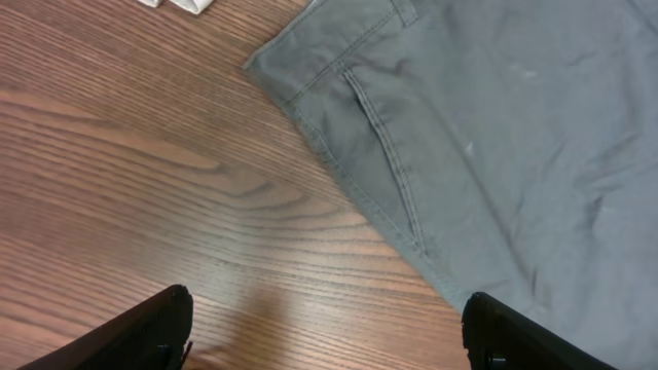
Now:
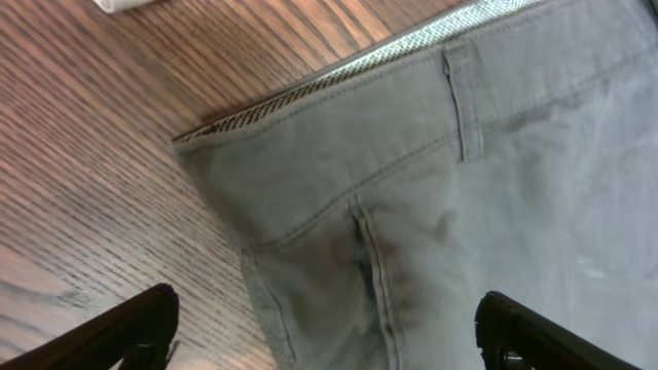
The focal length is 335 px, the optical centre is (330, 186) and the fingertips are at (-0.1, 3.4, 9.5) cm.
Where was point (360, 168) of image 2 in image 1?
[337, 47]
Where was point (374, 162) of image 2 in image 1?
[345, 42]
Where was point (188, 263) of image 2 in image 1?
[270, 136]
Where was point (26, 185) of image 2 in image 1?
[186, 116]
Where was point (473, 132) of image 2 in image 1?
[406, 6]
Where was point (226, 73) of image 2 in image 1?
[257, 25]
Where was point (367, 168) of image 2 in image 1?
[342, 46]
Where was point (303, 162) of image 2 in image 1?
[304, 52]
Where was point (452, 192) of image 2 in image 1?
[403, 46]
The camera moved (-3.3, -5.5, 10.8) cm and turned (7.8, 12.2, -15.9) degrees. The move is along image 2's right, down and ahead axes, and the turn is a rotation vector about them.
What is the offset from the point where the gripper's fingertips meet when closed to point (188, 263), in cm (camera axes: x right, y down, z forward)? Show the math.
Same point in image 1: (270, 136)
Lens distortion: small
Without the rotation = (270, 136) rotated by (-7.8, -12.2, 15.9) degrees = (205, 155)
Shift in y = 155 - 263 = -108 px
Pixels from centre = 155 - 186 = -31 px
Depth = (focal length × move down - pixels from centre × move ahead) / shift = (335 × (-5.5) - (-31) × 10.8) / (-108) = (-1842.5 - (-334.8)) / (-108) = -1507.7 / (-108) = 14.0 cm
Right of the camera = (x - centre x) × depth / focal length = (188 - 330) × 14.0 / 335 = -5.9 cm
Down from the camera = (y - centre y) × depth / focal length = (263 - 186) × 14.0 / 335 = 3.2 cm
Offset = (right, down, depth) - fingertips = (-5.9, 3.2, 14.0) - (-0.1, 3.4, 9.5) = (-5.8, -0.2, 4.5) cm
Between the fingers? no
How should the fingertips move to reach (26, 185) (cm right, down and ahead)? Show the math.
Same point in image 1: (186, 116)
Lens distortion: small
Without the rotation = (186, 116) rotated by (-7.8, -12.2, 15.9) degrees = (120, 107)
Shift in x = 120 - 26 = 94 px
Pixels from centre = 120 - 330 = -210 px
Depth = (focal length × move right - pixels from centre × move ahead) / shift = (335 × (-3.3) - (-210) × 10.8) / 94 = (-1105.5 - (-2268)) / 94 = 1162.5 / 94 = 12.4 cm
Right of the camera = (x - centre x) × depth / focal length = (26 - 330) × 12.4 / 335 = -11.3 cm
Down from the camera = (y - centre y) × depth / focal length = (185 - 186) × 12.4 / 335 = 0.0 cm
Offset = (right, down, depth) - fingertips = (-11.3, 0.0, 12.4) - (-0.1, 3.4, 9.5) = (-11.2, -3.4, 2.9) cm
Between the fingers? no
